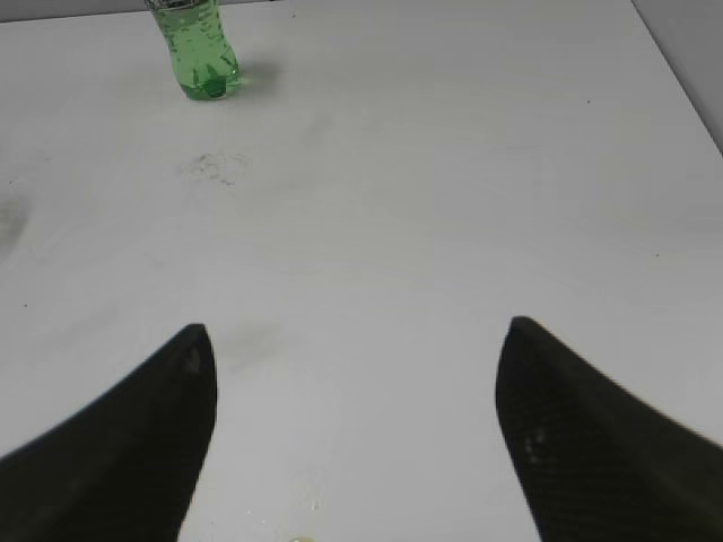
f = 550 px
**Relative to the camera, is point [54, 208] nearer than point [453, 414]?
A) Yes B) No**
B)

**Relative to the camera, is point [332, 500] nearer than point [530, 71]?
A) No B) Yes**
B)

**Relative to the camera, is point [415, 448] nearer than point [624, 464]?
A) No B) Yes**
A)

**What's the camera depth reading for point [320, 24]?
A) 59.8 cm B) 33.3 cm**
A)

